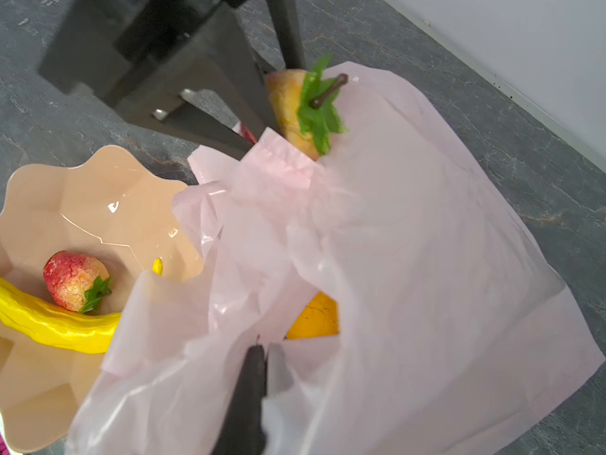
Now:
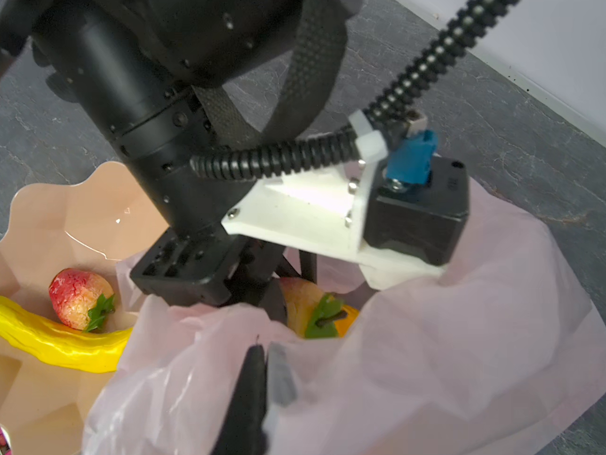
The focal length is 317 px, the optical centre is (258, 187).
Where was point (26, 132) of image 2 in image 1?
[21, 115]
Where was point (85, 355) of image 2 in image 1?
[81, 336]
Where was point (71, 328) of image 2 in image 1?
[66, 309]
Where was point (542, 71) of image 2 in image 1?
[525, 79]
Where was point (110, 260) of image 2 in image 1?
[106, 244]
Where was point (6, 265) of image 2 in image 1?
[0, 245]
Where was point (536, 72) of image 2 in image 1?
[519, 80]
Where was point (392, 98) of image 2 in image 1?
moved
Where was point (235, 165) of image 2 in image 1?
moved
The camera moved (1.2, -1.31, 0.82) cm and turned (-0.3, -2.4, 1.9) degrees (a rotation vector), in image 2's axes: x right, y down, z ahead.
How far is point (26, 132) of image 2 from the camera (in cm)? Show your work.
Match in image 1: (21, 115)
Lens distortion: small
Corrected for the turn = (21, 115) rotated by (0.3, 2.4, -1.9) degrees = (39, 123)
Parallax in x = 39 - 26 = 13 px
Pixels from centre = 39 - 258 = -219 px
Depth = (focal length × move right - pixels from centre × move ahead) / parallax = (317 × 1.2 - (-219) × 0.82) / 13 = (380.4 - (-179.58)) / 13 = 559.98 / 13 = 43.1 cm
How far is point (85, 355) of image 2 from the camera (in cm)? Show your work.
Match in image 1: (81, 336)
Lens distortion: small, but non-square pixels can throw off triangulation
Estimated depth ≈ 27.7 cm
